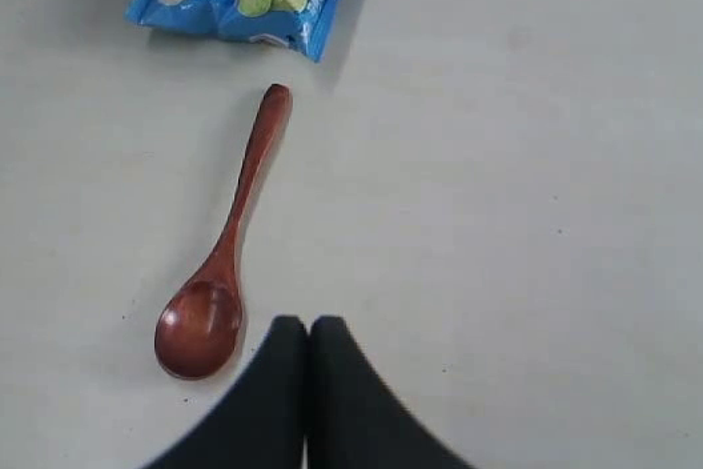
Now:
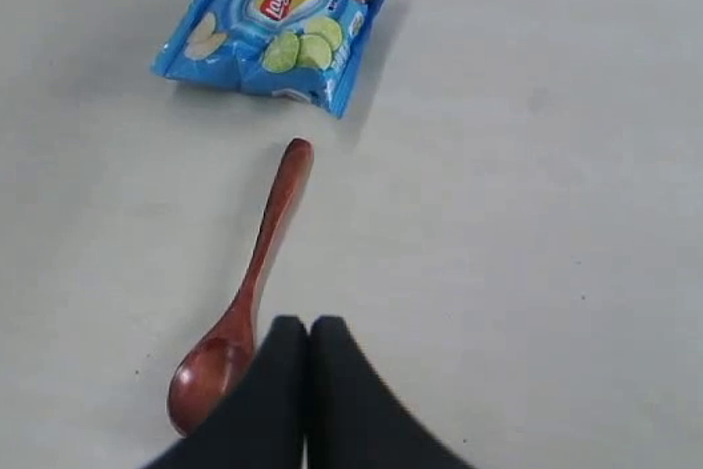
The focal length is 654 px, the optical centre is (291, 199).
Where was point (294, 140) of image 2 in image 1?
[273, 86]
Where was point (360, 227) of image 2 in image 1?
[339, 170]
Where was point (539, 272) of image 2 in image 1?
[516, 208]
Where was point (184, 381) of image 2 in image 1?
[170, 324]
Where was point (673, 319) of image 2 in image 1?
[645, 249]
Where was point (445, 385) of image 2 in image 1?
[424, 319]
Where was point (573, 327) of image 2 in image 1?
[548, 260]
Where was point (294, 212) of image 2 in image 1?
[274, 157]
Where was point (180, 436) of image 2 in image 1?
[168, 376]
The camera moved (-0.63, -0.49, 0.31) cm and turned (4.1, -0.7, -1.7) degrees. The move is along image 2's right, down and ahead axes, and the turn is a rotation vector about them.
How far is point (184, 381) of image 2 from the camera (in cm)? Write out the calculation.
Match in image 1: (170, 324)
Lens distortion: small
With the camera's turn undone = (170, 324) rotated by (-4.1, 0.7, 1.7) degrees = (172, 369)
Shift in x = 172 - 184 = -12 px
Pixels from centre = 172 - 291 = -119 px
Depth = (focal length * move right - pixels from centre * move ahead) / shift = (654 * (-0.63) - (-119) * 0.31) / (-12) = (-412.02 - (-36.89)) / (-12) = -375.13 / (-12) = 31.3 cm
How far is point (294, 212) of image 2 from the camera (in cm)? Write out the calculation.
Match in image 1: (274, 157)
Lens distortion: small
With the camera's turn undone = (274, 157) rotated by (-4.1, 0.7, 1.7) degrees = (283, 203)
Shift in x = 283 - 294 = -11 px
Pixels from centre = 283 - 291 = -8 px
Depth = (focal length * move right - pixels from centre * move ahead) / shift = (654 * (-0.63) - (-8) * 0.31) / (-11) = (-412.02 - (-2.48)) / (-11) = -409.54 / (-11) = 37.2 cm
